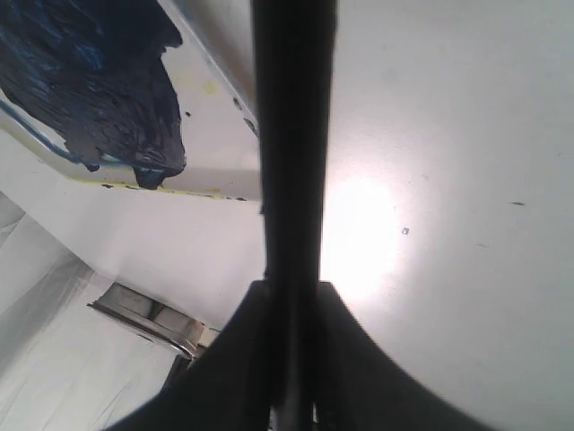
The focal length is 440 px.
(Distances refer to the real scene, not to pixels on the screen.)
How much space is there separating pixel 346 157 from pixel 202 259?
0.294m

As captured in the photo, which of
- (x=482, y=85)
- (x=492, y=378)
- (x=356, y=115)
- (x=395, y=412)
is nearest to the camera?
(x=395, y=412)

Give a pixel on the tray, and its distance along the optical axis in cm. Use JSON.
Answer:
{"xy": [216, 145], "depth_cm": 23.2}

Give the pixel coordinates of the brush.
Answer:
[291, 135]

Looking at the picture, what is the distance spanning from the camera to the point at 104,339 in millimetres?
1183

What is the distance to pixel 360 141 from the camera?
7.08 inches

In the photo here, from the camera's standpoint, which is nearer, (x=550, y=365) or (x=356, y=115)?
(x=356, y=115)

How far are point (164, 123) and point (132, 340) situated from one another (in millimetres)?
1265

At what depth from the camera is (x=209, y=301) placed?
623 millimetres

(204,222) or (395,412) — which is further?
(204,222)

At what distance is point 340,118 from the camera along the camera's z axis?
0.173 metres

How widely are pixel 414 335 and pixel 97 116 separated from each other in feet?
0.906

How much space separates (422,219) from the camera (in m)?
0.207

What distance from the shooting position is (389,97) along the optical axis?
153 millimetres

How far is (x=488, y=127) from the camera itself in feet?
0.475

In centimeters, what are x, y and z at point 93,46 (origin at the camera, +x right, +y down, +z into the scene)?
(-8.8, -6.8, 20.3)

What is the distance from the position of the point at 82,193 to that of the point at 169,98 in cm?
27.7

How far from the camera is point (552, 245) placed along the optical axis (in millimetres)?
181

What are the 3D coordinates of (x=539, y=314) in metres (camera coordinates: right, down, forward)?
(0.132, 0.062, 0.232)
